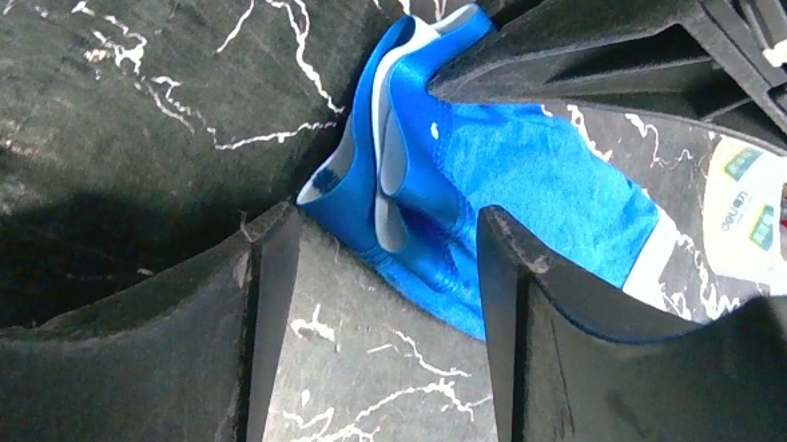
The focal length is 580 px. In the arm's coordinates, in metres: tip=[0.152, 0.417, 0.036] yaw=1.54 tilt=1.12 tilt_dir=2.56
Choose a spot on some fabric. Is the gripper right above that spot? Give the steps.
Fabric: pixel (434, 160)
Spot straight below the gripper: (358, 213)
Gap right in the image: about 0.030 m
Gap up in the image: about 0.014 m
Image right, in the arm's axes = (cos(yaw), sin(yaw)) = (cos(1.54), sin(1.54)) = (0.031, 1.000)
Image up, in the arm's axes = (-sin(yaw), cos(yaw)) = (-1.000, 0.031)
Move = gap right * image right + gap up * image up = 0.030 * (0.031, 1.000) + 0.014 * (-1.000, 0.031) = (-0.013, 0.030) m
Target = tip + move = (0.152, 0.417) + (-0.013, 0.030) = (0.139, 0.447) m
Distance to move = sqrt((-0.013)^2 + 0.030^2) = 0.033 m
Lined up (within 0.02 m)? 0.033 >= 0.02, so no
